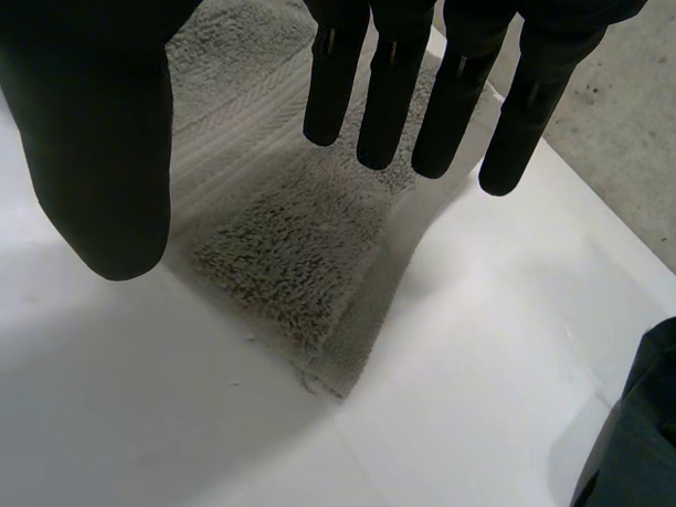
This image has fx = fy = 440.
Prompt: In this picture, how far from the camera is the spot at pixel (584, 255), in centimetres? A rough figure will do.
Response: around 35 centimetres

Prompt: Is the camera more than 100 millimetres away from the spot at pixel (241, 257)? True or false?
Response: true

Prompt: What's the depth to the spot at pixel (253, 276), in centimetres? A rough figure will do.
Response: around 15 centimetres

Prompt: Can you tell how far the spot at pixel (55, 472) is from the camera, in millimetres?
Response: around 89 millimetres

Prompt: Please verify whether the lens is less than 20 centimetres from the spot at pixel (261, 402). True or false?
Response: true

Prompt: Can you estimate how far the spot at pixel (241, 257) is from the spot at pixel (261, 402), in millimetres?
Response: around 50 millimetres

